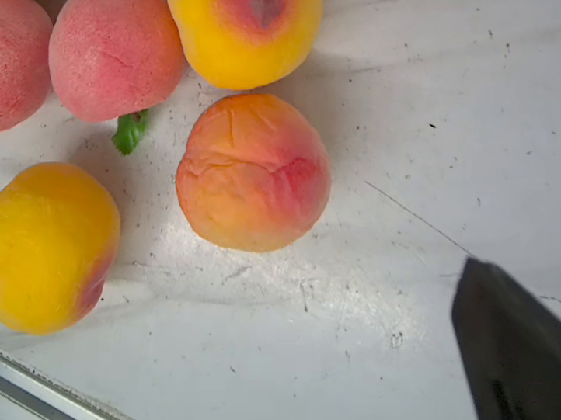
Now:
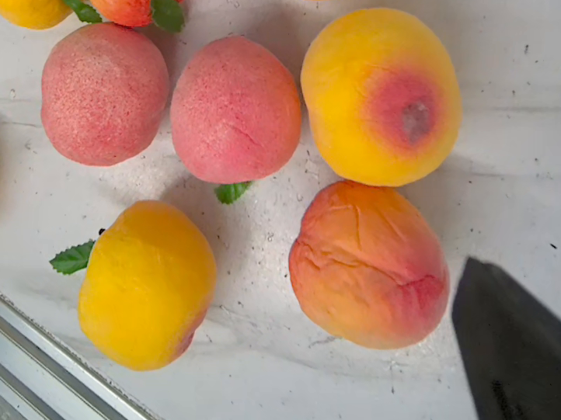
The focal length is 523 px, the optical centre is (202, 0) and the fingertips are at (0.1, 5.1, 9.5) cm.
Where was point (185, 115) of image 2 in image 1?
[57, 53]
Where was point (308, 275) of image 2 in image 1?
[189, 186]
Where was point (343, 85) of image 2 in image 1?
out of view
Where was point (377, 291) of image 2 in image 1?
[250, 183]
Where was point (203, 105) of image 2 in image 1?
[72, 38]
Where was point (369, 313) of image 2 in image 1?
[245, 206]
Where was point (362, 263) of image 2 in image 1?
[236, 161]
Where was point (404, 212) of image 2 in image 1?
[278, 108]
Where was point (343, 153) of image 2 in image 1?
[207, 54]
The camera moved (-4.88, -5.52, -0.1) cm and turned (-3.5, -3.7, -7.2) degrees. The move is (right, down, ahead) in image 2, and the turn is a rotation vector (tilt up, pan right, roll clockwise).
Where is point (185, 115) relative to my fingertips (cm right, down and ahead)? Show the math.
Same point in image 1: (57, 53)
Lens distortion: small
Corrected for the turn = (57, 53) rotated by (3.5, 3.7, 7.2) degrees = (90, 4)
Parallax in y = 4 − 115 = -111 px
Pixels from centre = 4 − 0 = 4 px
Depth = (focal length × move down − pixels from centre × move ahead) / parallax = (523 × (-5.52) − 4 × (-0.1)) / (-111) = (-2886.96 − (-0.4)) / (-111) = -2886.56 / (-111) = 26.0 cm
Right of the camera ≈ -0.9 cm
Down from the camera ≈ 5.3 cm
From the fingertips = (right, down, depth) − fingertips = (-0.9, 5.3, 26.0) − (0.1, 5.1, 9.5) = (-1.0, 0.2, 16.5) cm
Between the fingers? no
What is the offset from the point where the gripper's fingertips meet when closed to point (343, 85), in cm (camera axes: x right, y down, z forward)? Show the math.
Same point in image 1: out of view, so can't triangulate
Depth ≈ 23.2 cm
Right of the camera ≈ 6.2 cm
Down from the camera ≈ 3.5 cm
From the fingertips = (right, down, depth) − fingertips = (6.2, 3.5, 23.2) − (0.1, 5.1, 9.5) = (6.1, -1.6, 13.7) cm
Between the fingers? no
